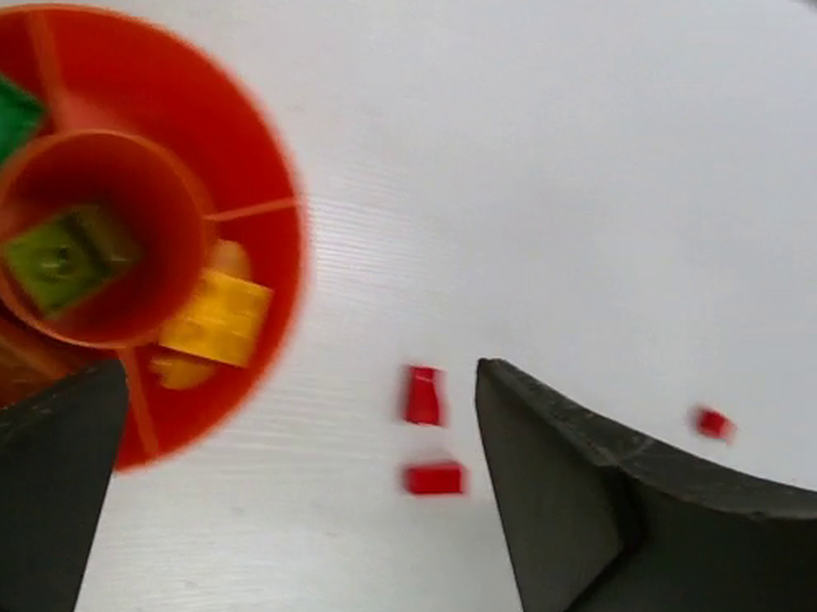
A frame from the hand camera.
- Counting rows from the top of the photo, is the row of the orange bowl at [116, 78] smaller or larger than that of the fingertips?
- smaller
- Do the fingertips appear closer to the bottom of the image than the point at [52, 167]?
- yes
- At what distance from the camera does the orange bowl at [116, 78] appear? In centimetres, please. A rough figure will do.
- 23cm
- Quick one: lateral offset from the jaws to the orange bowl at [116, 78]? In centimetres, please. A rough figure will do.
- left: 7cm
